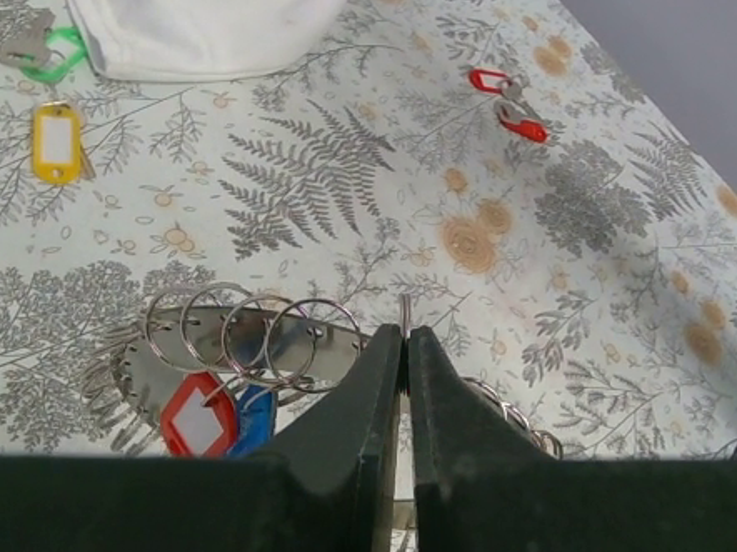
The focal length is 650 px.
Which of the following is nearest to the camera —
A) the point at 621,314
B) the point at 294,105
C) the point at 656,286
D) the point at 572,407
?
the point at 572,407

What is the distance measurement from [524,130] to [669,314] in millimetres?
192

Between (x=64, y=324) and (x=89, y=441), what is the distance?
0.056 m

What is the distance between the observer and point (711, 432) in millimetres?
455

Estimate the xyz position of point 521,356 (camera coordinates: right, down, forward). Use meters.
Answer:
(0.099, 0.051, 0.415)

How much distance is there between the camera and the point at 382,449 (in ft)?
0.277

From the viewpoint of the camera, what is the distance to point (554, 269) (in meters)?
0.472

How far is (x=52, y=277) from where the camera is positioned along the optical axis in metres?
0.316

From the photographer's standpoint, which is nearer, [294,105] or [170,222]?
[170,222]

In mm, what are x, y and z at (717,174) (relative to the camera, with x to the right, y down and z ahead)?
(375, -109, 664)

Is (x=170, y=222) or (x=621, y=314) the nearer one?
(x=170, y=222)

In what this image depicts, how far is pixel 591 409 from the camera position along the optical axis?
0.419 m

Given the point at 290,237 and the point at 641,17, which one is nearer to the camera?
the point at 290,237

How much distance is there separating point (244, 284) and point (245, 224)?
0.039m

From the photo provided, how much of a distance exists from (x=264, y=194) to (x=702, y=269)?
0.397 m

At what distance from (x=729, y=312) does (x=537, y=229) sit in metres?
0.204

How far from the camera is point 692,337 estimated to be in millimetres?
501

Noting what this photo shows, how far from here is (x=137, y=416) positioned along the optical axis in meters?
0.301

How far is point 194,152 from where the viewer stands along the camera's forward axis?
1.270 ft

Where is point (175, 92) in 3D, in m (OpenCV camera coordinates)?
(-0.118, -0.113, 0.404)

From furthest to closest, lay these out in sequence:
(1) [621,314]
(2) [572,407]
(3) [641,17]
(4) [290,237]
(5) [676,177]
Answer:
(3) [641,17] > (5) [676,177] > (1) [621,314] > (2) [572,407] > (4) [290,237]

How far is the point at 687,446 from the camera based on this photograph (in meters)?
0.439

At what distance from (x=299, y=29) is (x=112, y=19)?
123 millimetres
